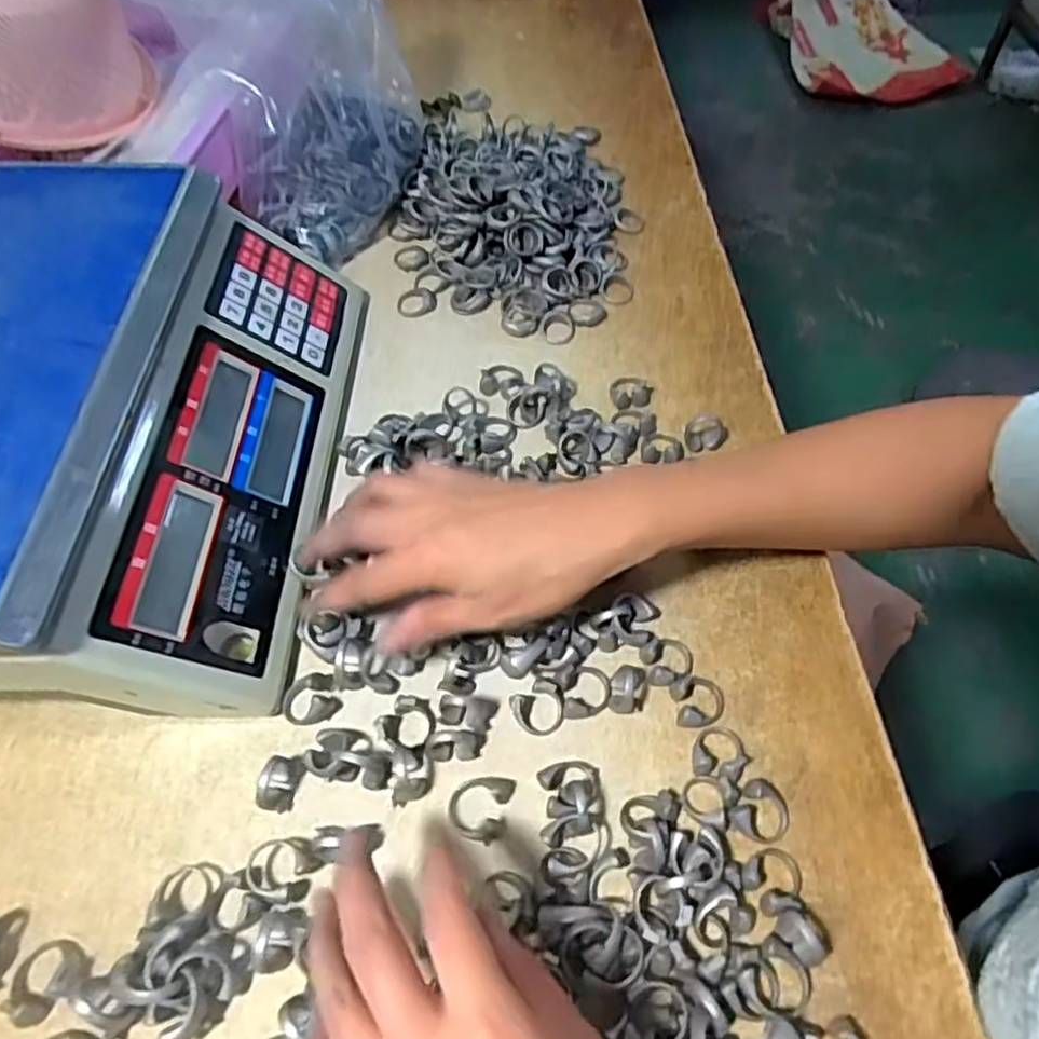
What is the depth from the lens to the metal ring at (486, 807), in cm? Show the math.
Opposite edges: (486, 776), (486, 845)
Actual size across the view ≈ 3.0 cm
Size in pixels = 845 - 776 = 69 px
Focal length ≈ 770 px
Distance = focal length × actual size / size in pixels = 770 × 3.0 / 69 = 33.5 cm
